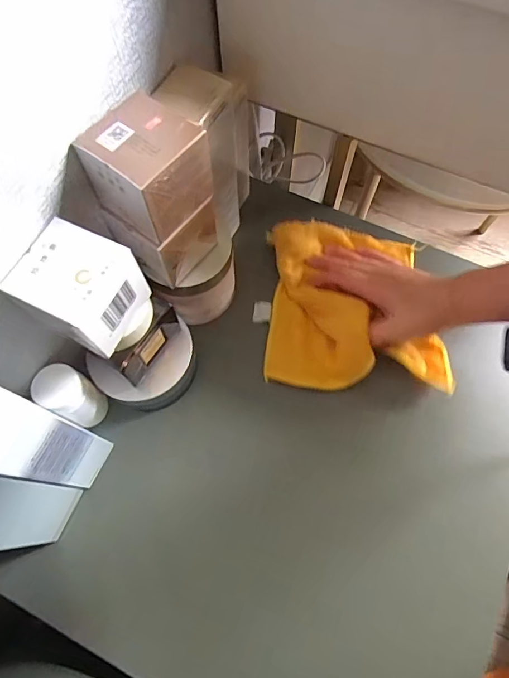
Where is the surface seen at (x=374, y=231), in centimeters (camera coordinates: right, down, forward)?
(13.5, -12.1, 48.9)

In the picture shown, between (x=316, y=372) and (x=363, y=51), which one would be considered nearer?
(x=363, y=51)

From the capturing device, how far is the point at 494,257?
1043 millimetres

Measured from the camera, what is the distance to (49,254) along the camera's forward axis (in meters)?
0.278

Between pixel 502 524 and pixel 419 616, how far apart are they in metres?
0.110

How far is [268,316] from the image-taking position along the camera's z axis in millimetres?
442

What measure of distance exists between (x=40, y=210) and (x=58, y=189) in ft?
0.060

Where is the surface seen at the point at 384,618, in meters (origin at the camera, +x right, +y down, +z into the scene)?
(0.112, 0.243, 0.377)

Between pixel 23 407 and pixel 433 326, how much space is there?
13.11 inches

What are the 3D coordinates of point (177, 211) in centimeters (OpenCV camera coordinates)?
(-5.4, -8.9, 30.3)

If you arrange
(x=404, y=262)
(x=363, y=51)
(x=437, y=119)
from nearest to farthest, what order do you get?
(x=363, y=51) → (x=437, y=119) → (x=404, y=262)

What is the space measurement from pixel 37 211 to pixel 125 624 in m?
0.314

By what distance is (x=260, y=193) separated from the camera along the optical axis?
0.501 metres

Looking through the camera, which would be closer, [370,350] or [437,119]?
[437,119]

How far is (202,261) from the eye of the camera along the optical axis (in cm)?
38.0

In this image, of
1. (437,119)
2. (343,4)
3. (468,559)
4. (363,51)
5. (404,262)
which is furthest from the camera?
(404,262)

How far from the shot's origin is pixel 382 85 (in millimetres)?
339

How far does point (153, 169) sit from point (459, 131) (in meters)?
0.256

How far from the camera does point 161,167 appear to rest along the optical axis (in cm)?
26.4

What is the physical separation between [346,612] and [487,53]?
0.443 meters

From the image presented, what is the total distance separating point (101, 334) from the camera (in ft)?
0.959

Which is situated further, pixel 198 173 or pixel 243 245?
pixel 243 245

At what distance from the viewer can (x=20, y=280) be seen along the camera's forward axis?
0.889ft
